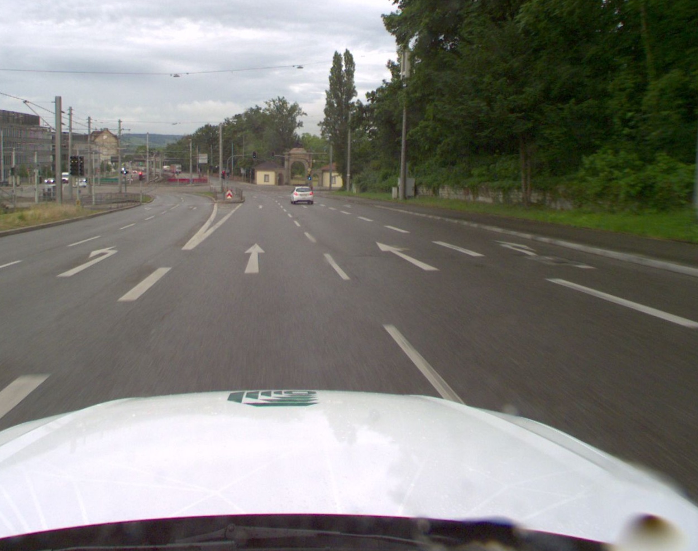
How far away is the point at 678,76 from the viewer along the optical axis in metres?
18.0

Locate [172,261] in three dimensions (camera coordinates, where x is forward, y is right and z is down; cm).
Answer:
(1058, -357, -26)

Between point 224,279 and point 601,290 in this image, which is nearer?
point 601,290

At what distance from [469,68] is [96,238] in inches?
670

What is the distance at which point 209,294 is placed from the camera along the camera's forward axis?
24.9ft

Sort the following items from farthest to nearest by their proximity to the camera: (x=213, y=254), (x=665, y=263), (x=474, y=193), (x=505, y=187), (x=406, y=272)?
(x=474, y=193), (x=505, y=187), (x=213, y=254), (x=665, y=263), (x=406, y=272)

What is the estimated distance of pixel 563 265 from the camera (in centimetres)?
1032

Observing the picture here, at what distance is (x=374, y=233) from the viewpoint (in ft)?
53.6

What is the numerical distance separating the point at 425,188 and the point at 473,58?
66.0 ft

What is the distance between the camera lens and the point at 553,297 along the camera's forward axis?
7531 mm

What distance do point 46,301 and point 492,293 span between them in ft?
19.5

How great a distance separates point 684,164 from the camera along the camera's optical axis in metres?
17.0

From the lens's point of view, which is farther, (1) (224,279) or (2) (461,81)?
(2) (461,81)

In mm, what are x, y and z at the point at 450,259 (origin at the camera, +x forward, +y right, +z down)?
(11076, 1883, -371)

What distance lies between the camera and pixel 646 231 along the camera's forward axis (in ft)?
49.8

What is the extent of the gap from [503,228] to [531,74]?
9.47 m

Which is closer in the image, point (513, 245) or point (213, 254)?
point (213, 254)

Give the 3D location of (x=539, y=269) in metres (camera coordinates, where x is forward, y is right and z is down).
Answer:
(9.81, 3.09, -0.17)

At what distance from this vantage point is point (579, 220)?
1844 centimetres

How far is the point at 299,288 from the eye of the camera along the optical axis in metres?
7.86

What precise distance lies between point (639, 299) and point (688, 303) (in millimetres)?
515

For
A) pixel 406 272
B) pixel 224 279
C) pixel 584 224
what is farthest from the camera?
pixel 584 224

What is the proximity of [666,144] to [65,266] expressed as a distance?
19.5 metres
